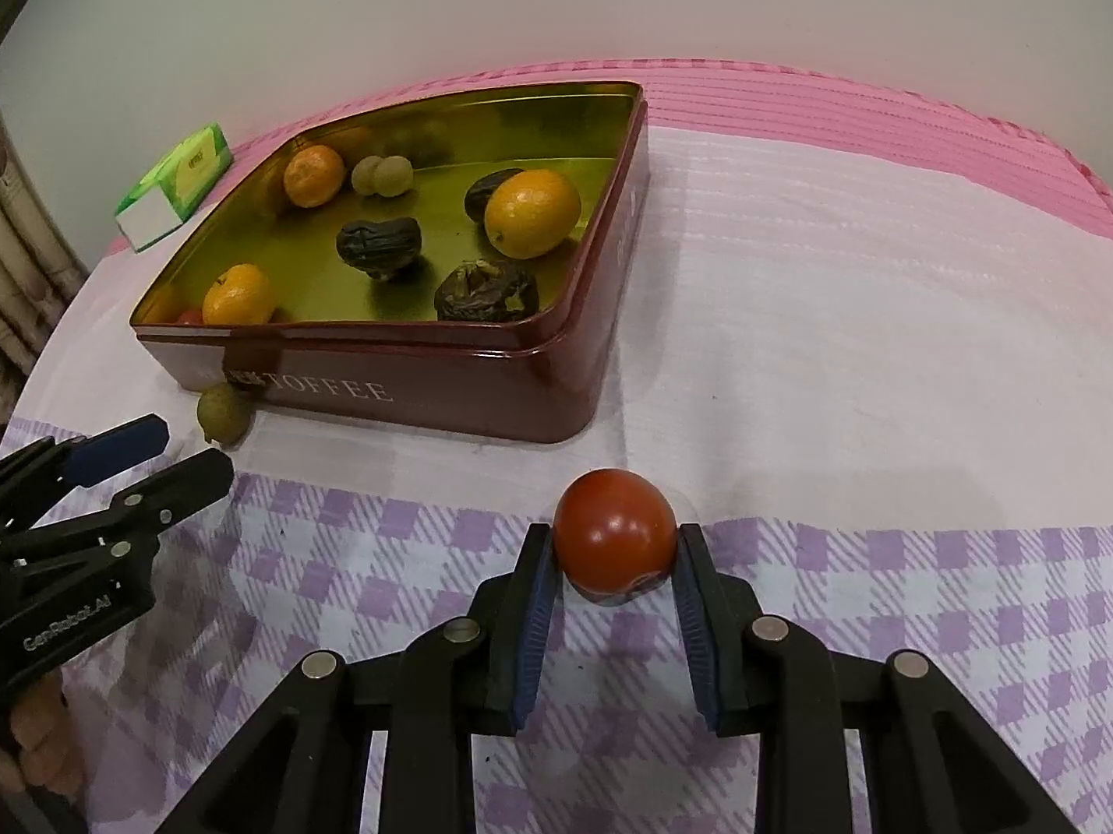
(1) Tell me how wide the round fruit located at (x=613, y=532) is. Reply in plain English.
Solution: Just about 3.0 centimetres.
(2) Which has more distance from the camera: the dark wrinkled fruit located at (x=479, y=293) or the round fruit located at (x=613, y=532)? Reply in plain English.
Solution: The dark wrinkled fruit is further.
